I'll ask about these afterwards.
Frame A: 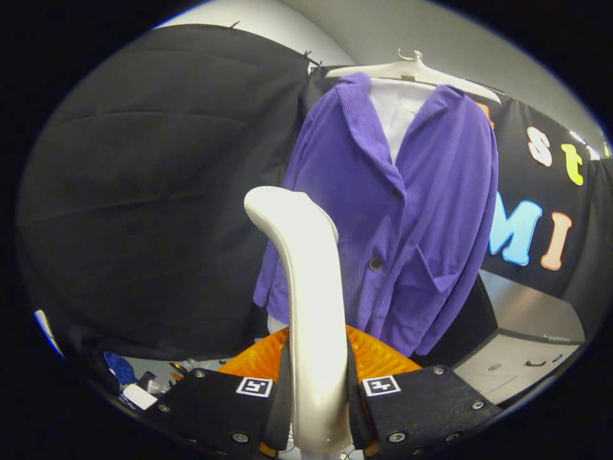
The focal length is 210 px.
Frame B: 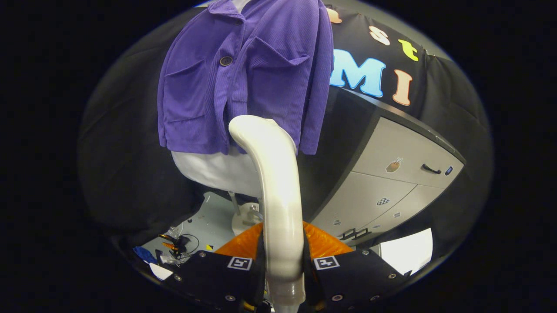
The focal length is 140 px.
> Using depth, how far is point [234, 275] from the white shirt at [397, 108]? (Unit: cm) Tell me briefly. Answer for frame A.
The distance is about 95.9 cm.
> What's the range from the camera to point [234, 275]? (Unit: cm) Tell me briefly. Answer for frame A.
It's roughly 93.7 cm from the lens.
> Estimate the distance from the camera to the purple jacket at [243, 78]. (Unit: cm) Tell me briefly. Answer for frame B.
17.7 cm or so.
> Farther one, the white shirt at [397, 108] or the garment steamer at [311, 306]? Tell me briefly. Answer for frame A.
Probably the white shirt.
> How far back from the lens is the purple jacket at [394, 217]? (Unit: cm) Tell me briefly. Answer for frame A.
The purple jacket at [394, 217] sits about 28.5 cm away.
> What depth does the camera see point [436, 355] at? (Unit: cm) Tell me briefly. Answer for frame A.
About 32.8 cm.
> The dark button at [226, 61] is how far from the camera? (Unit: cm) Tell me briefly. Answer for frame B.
Close to 16.4 cm.
